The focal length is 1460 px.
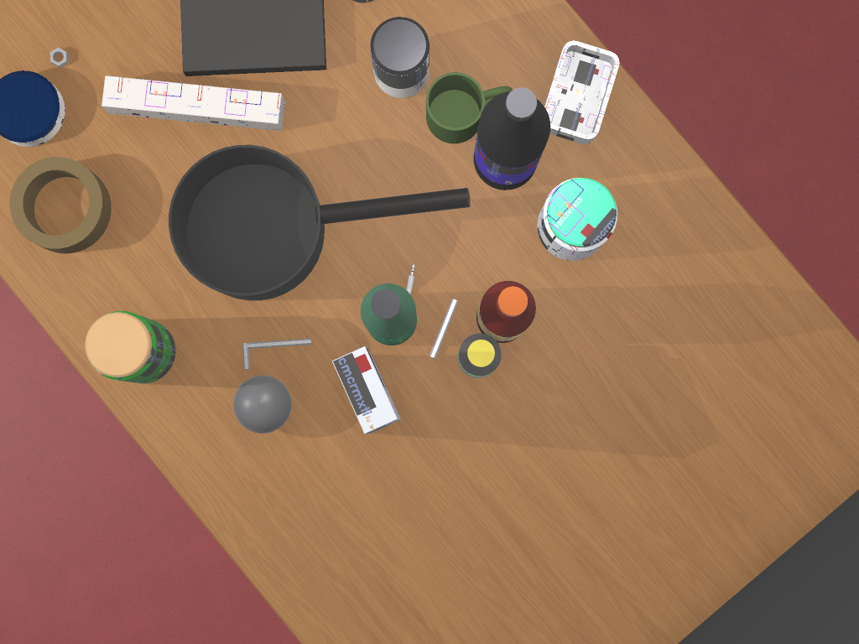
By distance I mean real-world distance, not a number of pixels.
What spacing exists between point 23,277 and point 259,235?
282mm

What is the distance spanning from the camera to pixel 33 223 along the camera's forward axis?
1.701 metres

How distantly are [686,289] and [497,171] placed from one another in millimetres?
280

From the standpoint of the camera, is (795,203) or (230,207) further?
(795,203)

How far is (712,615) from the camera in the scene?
1692 millimetres

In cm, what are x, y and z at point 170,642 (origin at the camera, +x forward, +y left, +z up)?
(248.0, 43.8, -54.3)

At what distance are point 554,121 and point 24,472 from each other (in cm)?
123.9

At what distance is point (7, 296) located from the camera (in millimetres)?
2521

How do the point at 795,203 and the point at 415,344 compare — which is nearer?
the point at 415,344

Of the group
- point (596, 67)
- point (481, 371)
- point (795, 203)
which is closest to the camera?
point (481, 371)

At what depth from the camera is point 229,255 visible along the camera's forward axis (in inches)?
67.76

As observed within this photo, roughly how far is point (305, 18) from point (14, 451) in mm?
1124

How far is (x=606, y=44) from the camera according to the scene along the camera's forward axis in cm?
255.2

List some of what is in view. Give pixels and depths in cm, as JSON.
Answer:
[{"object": "can", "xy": [400, 57], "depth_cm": 161.8}, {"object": "nut", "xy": [63, 61], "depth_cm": 173.1}]

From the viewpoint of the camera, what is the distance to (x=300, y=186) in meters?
1.727

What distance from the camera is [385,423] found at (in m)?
1.527

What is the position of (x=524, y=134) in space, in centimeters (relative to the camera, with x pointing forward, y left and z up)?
(150.3, -9.8, 19.2)

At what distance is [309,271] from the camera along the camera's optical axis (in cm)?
170.1
